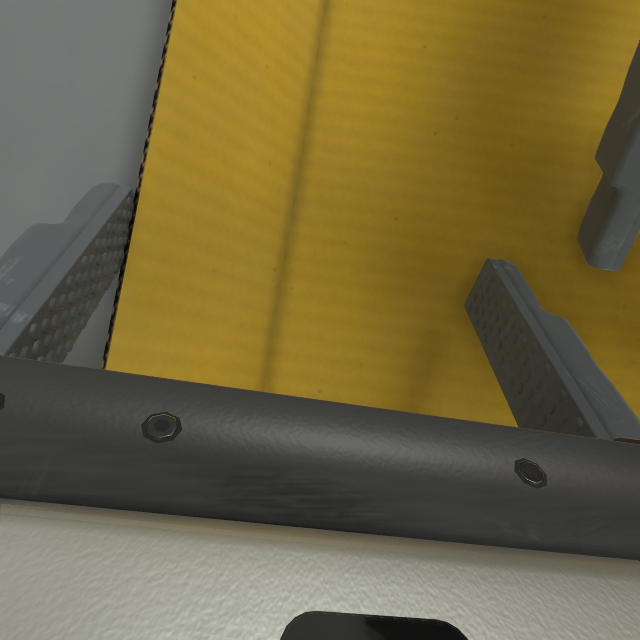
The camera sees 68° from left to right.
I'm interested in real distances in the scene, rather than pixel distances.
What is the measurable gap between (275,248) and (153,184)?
0.175ft

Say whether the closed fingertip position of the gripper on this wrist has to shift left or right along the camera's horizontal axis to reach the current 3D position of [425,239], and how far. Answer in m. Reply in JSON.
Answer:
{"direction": "right", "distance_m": 0.044}

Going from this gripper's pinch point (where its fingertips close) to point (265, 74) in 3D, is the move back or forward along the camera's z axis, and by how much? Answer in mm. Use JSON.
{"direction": "forward", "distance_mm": 21}

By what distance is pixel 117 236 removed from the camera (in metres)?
0.13

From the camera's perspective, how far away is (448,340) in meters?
0.18

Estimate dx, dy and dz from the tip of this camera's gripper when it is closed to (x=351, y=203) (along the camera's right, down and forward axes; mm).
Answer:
(15, -24, 36)

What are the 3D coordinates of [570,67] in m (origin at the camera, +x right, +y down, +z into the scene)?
(0.103, -0.104, 0.195)

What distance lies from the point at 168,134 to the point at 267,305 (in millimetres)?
67

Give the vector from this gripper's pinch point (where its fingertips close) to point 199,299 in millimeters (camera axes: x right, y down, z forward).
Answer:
(-37, 15, 4)

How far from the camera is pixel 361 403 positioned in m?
0.18

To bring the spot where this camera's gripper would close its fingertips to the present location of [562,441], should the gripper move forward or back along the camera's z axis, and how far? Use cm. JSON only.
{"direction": "back", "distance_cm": 7.8}

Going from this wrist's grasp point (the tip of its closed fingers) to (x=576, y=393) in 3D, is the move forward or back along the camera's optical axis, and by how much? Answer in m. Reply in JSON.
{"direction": "back", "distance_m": 0.046}

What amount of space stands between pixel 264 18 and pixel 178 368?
0.422 feet

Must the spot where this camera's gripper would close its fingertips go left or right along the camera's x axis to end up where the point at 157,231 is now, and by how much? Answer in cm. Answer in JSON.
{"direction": "left", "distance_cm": 4.7}

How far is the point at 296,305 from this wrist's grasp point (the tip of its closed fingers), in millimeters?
36

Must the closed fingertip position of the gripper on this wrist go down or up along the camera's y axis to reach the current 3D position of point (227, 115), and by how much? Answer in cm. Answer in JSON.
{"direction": "up", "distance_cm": 4.7}

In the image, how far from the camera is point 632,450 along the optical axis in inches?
2.94

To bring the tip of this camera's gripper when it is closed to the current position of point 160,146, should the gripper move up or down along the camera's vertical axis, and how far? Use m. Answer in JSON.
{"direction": "up", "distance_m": 0.030}

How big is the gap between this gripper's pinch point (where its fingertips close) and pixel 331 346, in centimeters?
4.5

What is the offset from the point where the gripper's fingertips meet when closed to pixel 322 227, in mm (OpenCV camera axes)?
(3, -15, 35)
